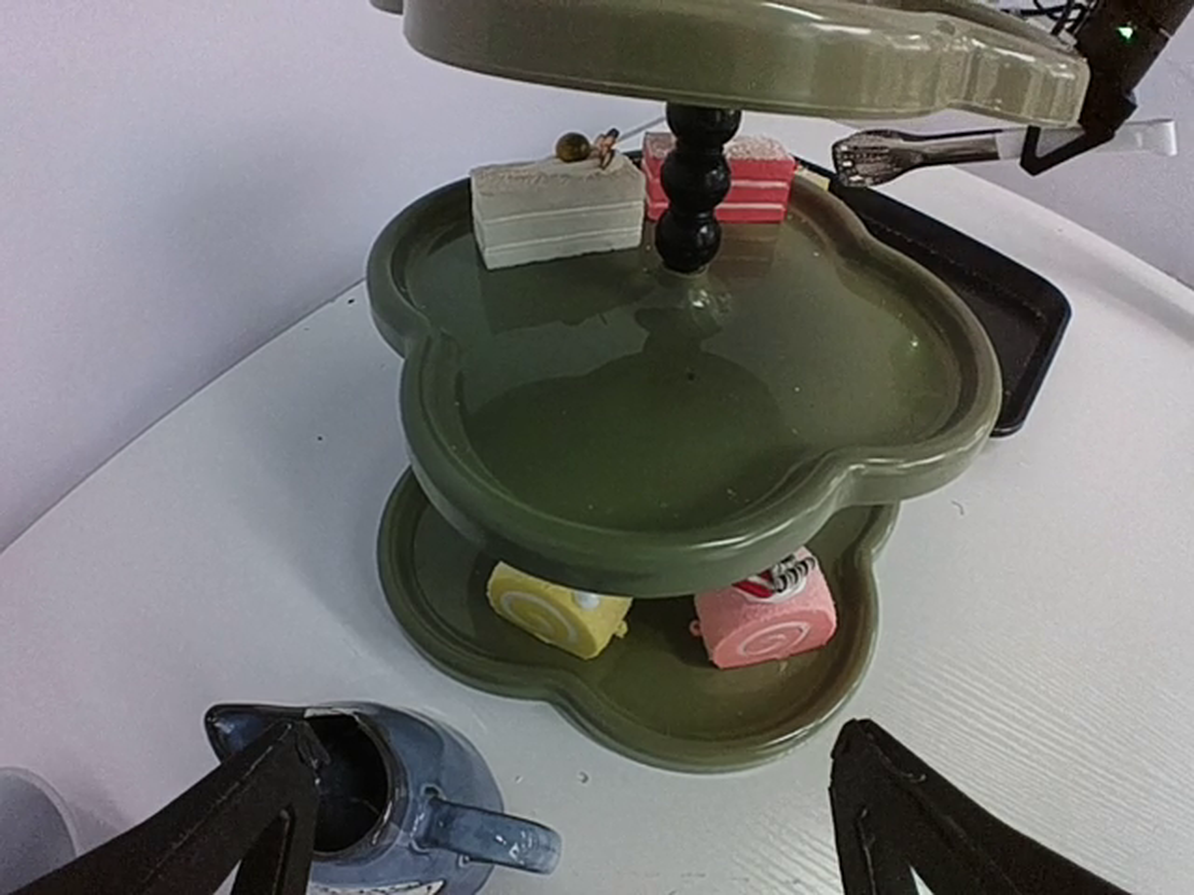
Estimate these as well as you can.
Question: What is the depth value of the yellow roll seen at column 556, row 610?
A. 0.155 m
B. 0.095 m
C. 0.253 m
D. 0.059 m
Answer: C. 0.253 m

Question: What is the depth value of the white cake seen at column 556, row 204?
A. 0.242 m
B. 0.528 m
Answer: A. 0.242 m

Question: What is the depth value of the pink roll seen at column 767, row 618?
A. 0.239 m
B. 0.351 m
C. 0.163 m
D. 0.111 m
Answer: A. 0.239 m

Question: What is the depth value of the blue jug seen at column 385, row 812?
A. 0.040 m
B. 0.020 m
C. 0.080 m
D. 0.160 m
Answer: D. 0.160 m

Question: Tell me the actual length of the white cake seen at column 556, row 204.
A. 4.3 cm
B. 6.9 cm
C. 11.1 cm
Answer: B. 6.9 cm

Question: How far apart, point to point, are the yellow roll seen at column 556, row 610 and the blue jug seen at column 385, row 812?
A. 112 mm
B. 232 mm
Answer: A. 112 mm

